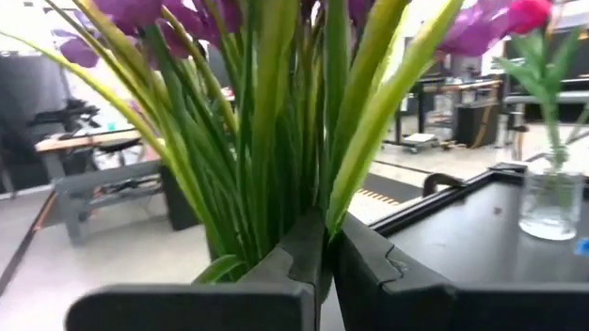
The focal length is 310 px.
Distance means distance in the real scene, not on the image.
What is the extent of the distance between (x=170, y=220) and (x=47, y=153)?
973 mm

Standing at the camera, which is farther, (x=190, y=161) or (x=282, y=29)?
(x=190, y=161)

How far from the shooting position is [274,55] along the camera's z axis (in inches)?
3.77

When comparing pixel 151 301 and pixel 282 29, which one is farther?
pixel 282 29

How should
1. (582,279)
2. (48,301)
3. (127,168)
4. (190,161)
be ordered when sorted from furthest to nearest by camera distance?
(127,168)
(48,301)
(582,279)
(190,161)

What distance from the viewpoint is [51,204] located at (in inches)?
129.30

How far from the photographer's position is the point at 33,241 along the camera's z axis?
245.9 cm

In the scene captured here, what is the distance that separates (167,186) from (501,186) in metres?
2.272

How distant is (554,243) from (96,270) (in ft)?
7.684

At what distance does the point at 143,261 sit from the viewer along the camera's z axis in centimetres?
202.8

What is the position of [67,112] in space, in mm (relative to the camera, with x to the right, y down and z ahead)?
(-1822, -426, 2453)

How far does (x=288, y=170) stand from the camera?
0.113 m

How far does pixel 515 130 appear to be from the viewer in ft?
3.102

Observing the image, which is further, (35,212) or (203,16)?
(35,212)

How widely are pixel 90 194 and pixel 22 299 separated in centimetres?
96.1

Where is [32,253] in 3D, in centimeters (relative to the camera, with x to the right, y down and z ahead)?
(-194.3, 65.3, 226.5)

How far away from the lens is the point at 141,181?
8.718 feet

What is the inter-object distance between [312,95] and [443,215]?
0.497m

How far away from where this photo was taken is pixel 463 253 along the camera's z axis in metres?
0.409

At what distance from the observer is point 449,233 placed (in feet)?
1.523

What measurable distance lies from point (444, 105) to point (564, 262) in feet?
16.127

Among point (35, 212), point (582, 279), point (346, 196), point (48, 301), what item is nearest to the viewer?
point (346, 196)

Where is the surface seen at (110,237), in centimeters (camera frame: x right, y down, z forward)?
(-145.0, 56.8, 240.6)
